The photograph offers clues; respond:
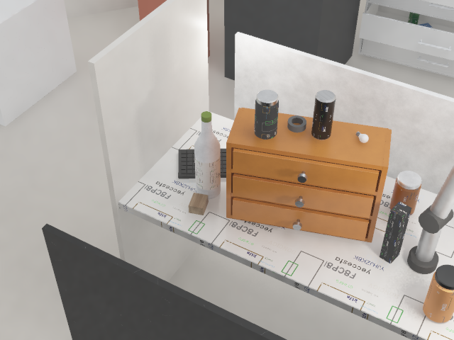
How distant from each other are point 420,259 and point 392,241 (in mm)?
98

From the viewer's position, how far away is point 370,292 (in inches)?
72.29

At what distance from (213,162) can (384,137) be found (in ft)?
1.614

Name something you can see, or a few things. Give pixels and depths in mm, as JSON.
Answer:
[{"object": "jar", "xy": [406, 190], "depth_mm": 1963}, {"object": "box", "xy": [395, 231], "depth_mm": 1824}]

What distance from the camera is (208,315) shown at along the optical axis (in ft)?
5.378

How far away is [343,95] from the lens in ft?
7.748

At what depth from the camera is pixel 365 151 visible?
1809 mm

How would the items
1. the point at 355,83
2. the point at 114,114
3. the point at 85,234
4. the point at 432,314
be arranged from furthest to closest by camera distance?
1. the point at 85,234
2. the point at 355,83
3. the point at 114,114
4. the point at 432,314

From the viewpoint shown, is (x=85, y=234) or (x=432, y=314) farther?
(x=85, y=234)

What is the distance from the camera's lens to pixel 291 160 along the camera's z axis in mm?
1808

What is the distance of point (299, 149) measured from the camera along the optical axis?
1813 millimetres

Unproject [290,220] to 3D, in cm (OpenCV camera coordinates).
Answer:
(18.3, 14.6, 196.4)

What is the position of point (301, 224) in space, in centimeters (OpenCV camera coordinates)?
(21.0, 15.6, 193.2)

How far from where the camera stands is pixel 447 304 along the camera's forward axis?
5.587 ft

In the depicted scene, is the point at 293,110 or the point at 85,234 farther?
the point at 85,234

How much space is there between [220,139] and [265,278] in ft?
2.158

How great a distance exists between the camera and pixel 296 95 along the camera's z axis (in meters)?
2.472

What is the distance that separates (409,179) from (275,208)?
399 mm
